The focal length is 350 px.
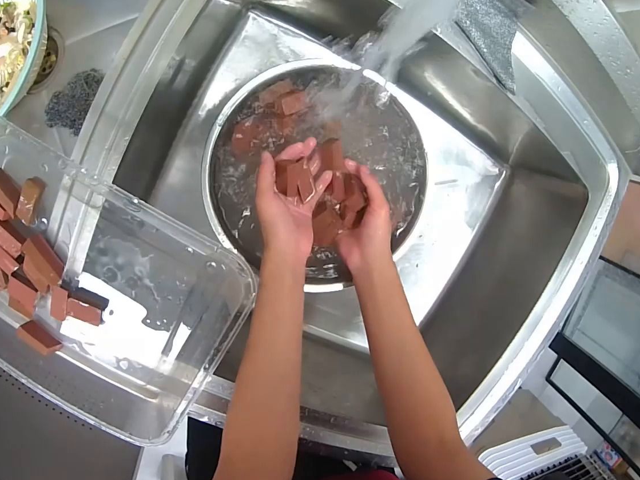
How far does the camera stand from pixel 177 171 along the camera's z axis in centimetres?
45.0

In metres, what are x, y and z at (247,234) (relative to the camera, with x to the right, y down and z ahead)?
(-0.087, -0.006, 0.417)

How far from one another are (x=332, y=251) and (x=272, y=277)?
11.3 cm

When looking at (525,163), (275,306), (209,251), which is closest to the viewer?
(209,251)

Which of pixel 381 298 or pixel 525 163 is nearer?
pixel 381 298

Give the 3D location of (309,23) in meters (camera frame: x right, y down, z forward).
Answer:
(-0.010, -0.291, 0.408)

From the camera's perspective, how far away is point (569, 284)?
1.297 ft

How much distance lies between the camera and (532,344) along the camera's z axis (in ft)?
1.35

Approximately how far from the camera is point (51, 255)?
0.25 meters

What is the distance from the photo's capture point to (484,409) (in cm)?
43.2

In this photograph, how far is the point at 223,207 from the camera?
39.5 cm

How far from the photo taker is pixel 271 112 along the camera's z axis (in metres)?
0.38

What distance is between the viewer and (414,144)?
408 millimetres

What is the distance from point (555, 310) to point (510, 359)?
0.09 m

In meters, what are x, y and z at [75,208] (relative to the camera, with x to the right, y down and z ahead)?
(-0.220, -0.029, 0.260)

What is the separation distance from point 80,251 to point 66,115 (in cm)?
24.0

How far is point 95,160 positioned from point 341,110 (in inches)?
10.43

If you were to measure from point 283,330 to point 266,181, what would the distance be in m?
0.15

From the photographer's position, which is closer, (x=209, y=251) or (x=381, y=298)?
(x=209, y=251)

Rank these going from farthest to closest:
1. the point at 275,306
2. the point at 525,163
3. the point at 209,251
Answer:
the point at 525,163 → the point at 275,306 → the point at 209,251

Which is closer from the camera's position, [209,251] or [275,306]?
[209,251]

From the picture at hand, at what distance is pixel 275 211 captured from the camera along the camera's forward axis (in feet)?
1.14

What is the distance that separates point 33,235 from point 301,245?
27.1cm
